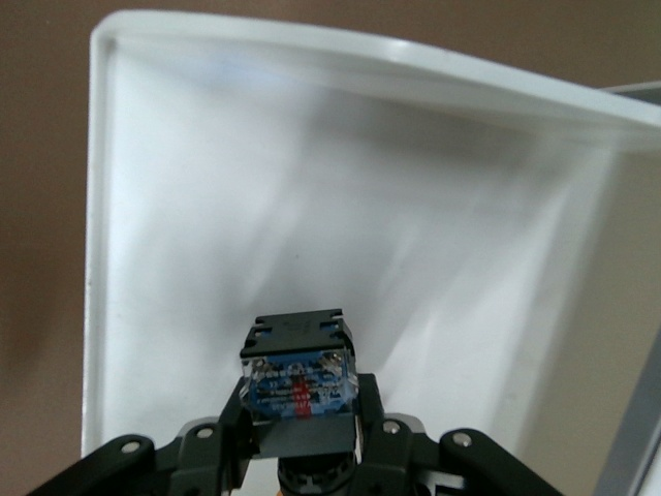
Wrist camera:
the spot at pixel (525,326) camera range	190 millimeters
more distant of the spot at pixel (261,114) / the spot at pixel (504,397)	the spot at pixel (504,397)
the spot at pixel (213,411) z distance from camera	170 millimeters
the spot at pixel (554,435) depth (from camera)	187 millimeters
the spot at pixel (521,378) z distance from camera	198 millimeters
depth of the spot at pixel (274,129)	142 millimeters
